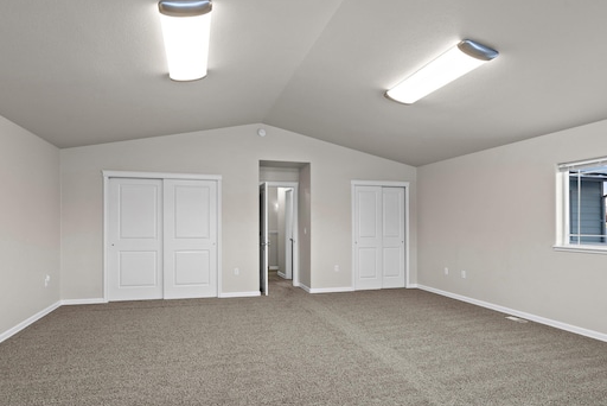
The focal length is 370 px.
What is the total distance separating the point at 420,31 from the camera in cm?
288

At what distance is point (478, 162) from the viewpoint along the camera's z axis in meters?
5.61

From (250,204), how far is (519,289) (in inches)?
158

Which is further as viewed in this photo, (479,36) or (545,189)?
(545,189)

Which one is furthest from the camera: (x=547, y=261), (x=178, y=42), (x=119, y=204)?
(x=119, y=204)

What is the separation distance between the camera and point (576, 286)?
13.8 feet

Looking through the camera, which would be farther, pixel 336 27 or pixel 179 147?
pixel 179 147

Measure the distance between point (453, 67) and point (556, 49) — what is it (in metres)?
0.71

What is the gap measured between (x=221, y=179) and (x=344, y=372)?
12.7 feet

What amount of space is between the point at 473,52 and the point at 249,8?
1.75 metres

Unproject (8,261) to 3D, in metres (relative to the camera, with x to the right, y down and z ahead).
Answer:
(-3.13, 0.62, 3.77)

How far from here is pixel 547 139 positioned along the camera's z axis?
458 centimetres

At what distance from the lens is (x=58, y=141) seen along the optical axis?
16.5 feet

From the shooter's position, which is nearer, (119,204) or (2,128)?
(2,128)

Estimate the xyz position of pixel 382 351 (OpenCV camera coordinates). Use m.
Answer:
(0.73, 1.40, 3.48)

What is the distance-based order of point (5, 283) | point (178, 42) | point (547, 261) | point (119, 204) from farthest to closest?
point (119, 204) > point (547, 261) > point (5, 283) > point (178, 42)

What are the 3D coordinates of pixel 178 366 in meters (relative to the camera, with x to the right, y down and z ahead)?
(-1.07, 1.39, 3.07)

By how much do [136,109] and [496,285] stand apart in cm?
524

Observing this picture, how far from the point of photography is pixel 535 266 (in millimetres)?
4684

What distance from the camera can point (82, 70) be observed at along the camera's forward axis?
3077 millimetres

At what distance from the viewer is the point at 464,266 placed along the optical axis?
231 inches

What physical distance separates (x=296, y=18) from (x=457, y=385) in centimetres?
300

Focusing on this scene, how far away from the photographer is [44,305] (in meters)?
4.70
